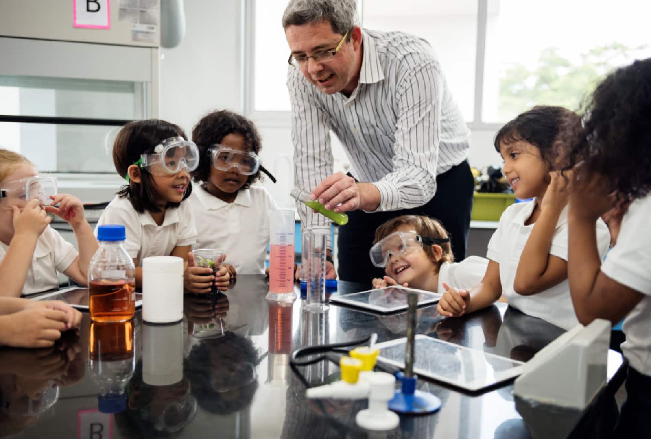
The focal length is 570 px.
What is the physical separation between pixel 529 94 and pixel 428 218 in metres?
2.77

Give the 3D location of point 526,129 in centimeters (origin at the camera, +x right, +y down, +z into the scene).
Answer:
(57, -26, 161)

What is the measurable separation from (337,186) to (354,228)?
2.60ft

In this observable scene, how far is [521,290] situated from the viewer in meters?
1.38

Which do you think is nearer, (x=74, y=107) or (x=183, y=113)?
(x=74, y=107)

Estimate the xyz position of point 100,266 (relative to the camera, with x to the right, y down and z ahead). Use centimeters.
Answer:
(-46, 10, 117)

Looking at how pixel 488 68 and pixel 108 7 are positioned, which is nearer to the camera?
pixel 108 7

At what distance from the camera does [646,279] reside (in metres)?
0.87

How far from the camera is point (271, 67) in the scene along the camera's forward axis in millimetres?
4609

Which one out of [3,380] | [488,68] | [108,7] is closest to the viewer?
[3,380]

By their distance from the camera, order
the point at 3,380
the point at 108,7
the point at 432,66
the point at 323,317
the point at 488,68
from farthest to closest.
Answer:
the point at 488,68 > the point at 108,7 > the point at 432,66 > the point at 323,317 > the point at 3,380

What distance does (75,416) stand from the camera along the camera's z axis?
2.34ft

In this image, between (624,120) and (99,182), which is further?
(99,182)

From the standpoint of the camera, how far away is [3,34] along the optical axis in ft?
8.39

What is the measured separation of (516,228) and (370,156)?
71 centimetres

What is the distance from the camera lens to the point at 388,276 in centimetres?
180

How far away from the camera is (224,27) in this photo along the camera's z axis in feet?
14.4

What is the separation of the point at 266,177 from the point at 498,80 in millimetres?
1923

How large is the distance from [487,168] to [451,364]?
11.0ft

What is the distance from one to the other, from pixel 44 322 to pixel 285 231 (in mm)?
562

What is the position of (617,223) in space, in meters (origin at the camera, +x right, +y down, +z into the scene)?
(0.57, 0.01, 1.12)

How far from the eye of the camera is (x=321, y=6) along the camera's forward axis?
1.65m

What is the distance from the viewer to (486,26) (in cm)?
424
